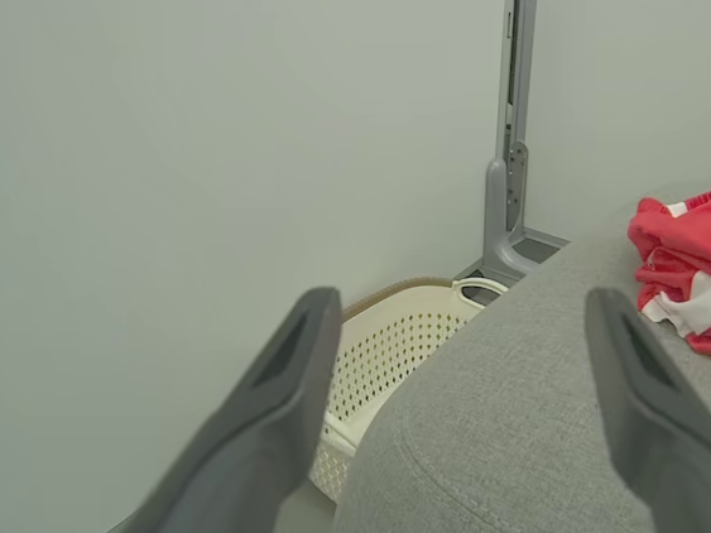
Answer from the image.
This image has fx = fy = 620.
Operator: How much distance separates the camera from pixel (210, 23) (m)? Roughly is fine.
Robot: 0.53
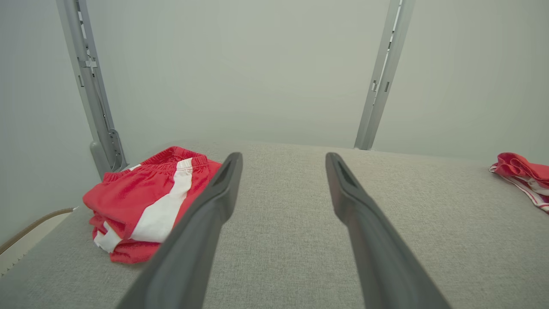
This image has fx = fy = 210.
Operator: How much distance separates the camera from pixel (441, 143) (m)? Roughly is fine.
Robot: 0.82
